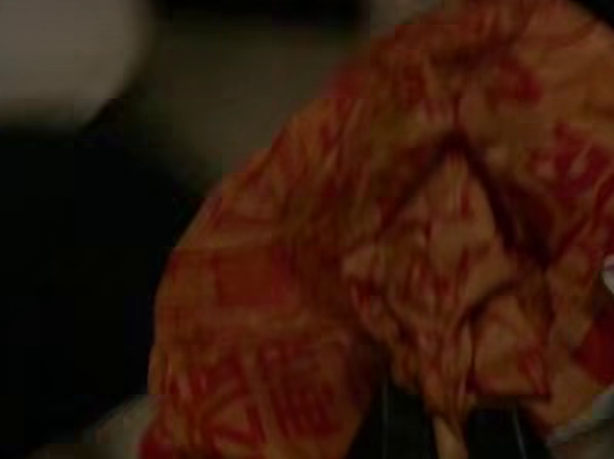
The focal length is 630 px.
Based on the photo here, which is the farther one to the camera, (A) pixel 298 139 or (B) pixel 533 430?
(A) pixel 298 139

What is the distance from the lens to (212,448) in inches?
4.63

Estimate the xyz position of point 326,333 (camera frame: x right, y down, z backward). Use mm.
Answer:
(4, 20, -120)

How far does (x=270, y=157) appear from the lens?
139 millimetres

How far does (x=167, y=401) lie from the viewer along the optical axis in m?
0.126

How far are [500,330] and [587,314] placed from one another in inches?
0.73

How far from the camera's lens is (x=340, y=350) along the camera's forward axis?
11.8 centimetres

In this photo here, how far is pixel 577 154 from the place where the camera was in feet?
0.340

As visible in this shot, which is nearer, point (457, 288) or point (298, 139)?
point (457, 288)

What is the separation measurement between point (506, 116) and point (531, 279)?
0.030 metres

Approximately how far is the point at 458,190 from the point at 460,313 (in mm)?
21

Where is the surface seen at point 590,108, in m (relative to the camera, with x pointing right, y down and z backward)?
(0.050, -0.022, -0.109)

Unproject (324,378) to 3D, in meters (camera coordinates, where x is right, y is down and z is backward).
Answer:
(0.004, 0.028, -0.117)

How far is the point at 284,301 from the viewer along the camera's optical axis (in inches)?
4.98

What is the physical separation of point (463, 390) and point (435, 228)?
0.026 meters

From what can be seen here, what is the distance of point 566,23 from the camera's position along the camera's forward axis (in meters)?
0.117

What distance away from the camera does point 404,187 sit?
113mm

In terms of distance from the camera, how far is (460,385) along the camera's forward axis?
0.291 ft

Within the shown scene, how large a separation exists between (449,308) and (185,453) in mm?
60

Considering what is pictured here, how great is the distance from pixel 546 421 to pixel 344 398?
0.036 meters
